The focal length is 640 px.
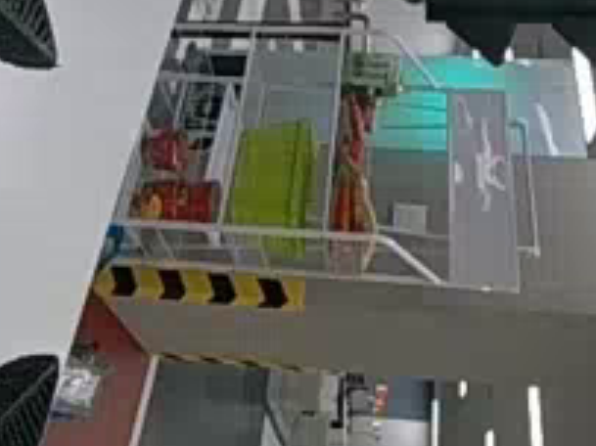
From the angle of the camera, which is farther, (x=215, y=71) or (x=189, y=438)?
(x=189, y=438)

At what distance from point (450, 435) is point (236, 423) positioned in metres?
5.787

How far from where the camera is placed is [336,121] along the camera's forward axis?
5.967 feet

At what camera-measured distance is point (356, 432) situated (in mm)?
11033

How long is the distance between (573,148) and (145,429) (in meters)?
2.432

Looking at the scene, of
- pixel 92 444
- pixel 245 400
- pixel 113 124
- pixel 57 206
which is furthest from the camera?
pixel 245 400

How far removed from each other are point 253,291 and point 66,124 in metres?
1.887

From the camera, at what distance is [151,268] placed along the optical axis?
2.421m

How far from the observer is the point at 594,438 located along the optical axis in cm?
468.1

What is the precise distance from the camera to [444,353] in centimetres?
262.2

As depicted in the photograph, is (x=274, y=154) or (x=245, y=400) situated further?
(x=245, y=400)

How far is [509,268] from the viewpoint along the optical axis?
1800mm

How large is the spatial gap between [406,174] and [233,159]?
3.055 ft

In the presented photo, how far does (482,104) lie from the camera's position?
2.075 metres

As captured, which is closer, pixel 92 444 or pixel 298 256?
pixel 298 256

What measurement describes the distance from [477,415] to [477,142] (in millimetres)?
7508

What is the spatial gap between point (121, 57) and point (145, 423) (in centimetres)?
280.8

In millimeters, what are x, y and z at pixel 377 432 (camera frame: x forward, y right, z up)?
(10997, 1358, -3598)

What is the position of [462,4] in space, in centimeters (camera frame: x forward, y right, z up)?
(210.0, 54.8, 73.0)

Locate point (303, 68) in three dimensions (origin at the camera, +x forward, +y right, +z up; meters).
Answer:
(2.521, 0.023, 0.613)

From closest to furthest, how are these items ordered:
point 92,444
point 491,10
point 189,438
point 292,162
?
1. point 292,162
2. point 491,10
3. point 92,444
4. point 189,438

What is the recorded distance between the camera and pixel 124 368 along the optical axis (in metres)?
2.841

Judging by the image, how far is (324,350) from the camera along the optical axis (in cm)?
274.1
